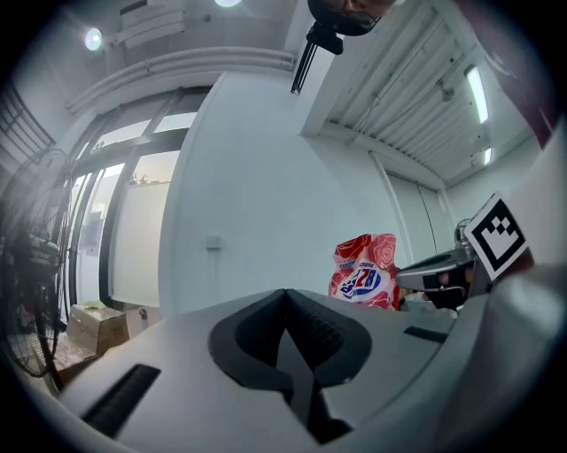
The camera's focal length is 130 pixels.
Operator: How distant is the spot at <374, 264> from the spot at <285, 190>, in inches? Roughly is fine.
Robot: 35 in
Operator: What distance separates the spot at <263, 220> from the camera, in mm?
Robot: 947 mm
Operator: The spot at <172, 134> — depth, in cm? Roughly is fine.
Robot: 128 cm
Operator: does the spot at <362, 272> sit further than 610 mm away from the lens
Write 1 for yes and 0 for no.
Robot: 0
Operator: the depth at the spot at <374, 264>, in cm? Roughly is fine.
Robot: 28 cm
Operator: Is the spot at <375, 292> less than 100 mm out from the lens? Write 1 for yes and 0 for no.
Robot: 0
